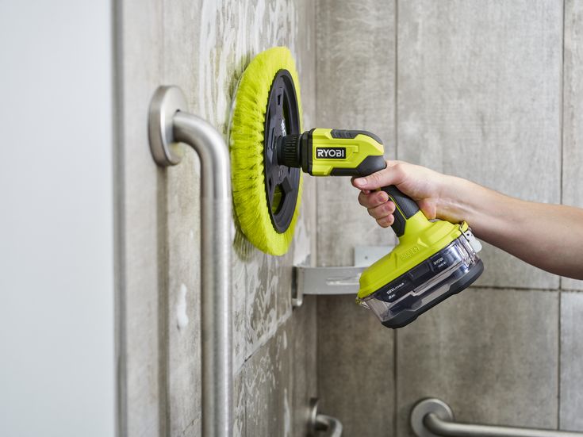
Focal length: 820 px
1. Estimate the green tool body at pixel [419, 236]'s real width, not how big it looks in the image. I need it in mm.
Approximately 128 millimetres.
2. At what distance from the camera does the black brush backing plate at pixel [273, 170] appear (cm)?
Roughly 96.5 centimetres from the viewpoint.
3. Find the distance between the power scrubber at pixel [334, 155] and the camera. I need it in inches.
Somewhere near 36.8 inches.
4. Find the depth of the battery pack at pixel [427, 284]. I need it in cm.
96.8 centimetres.
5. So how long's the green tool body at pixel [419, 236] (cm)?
Roughly 25.2 centimetres.
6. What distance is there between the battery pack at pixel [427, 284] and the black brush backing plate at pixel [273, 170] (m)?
roughly 0.226 metres
